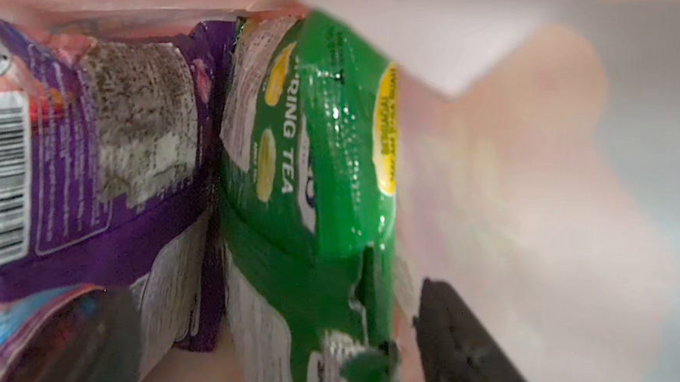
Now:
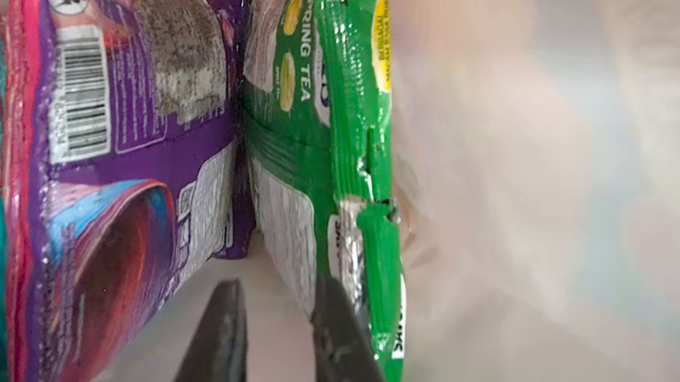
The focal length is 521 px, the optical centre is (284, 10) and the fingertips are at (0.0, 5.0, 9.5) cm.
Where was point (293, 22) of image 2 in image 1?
[276, 90]
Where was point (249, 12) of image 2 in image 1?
[231, 63]
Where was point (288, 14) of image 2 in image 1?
[271, 79]
